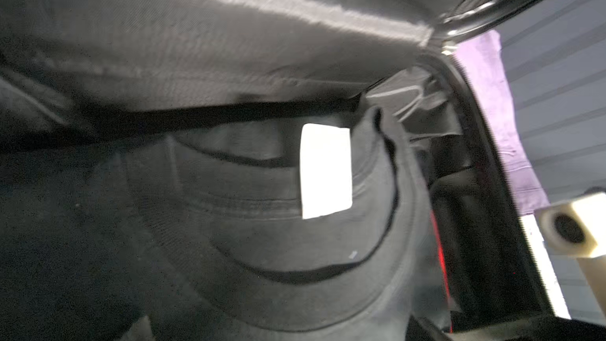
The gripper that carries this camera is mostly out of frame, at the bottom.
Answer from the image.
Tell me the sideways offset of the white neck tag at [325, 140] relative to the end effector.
right 2.8 centimeters

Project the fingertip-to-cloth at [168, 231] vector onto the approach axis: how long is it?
2.6 centimeters

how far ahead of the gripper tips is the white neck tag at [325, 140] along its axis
7.9 centimeters

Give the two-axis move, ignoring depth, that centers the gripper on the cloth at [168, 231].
left 4.3 centimeters, up 2.4 centimeters

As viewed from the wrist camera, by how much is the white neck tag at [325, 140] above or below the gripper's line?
up 4.1 centimeters

